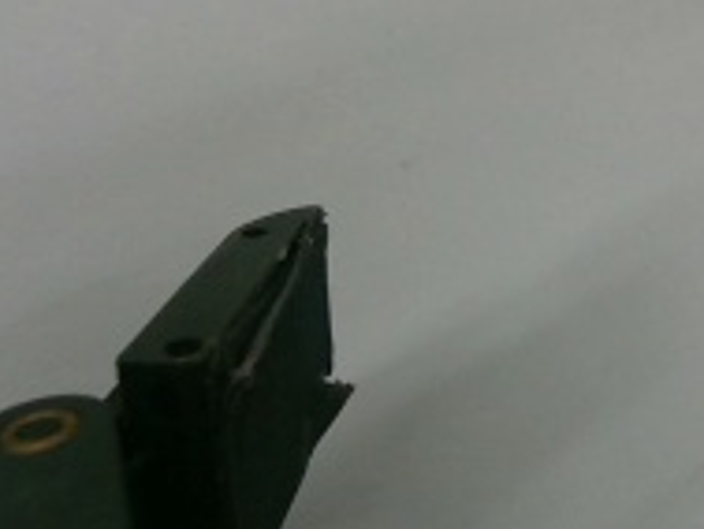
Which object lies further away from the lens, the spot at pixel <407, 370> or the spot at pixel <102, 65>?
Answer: spot at pixel <102, 65>
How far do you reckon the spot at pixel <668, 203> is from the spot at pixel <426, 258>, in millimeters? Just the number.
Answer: 50
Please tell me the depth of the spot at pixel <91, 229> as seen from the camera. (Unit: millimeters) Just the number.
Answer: 148
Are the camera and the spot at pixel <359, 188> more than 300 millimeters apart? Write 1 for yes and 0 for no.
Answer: 0
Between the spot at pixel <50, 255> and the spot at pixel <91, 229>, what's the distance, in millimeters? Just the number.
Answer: 7
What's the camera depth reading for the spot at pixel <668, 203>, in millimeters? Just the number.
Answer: 151
